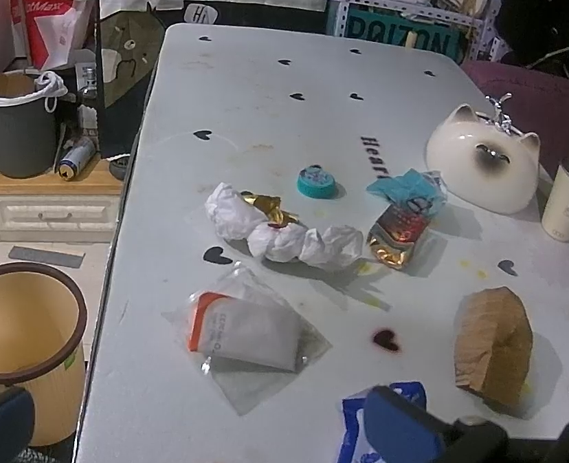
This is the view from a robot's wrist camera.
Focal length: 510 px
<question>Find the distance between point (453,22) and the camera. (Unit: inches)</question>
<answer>48.9 in</answer>
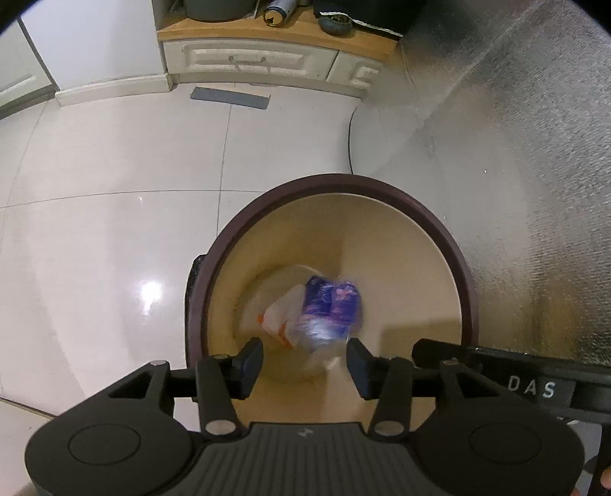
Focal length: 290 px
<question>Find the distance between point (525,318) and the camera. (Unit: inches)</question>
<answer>9.7 in</answer>
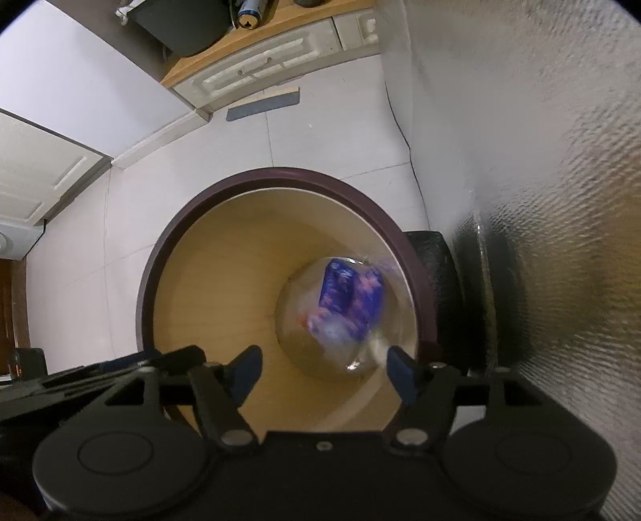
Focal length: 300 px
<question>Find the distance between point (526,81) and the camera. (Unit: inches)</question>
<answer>4.2 in</answer>
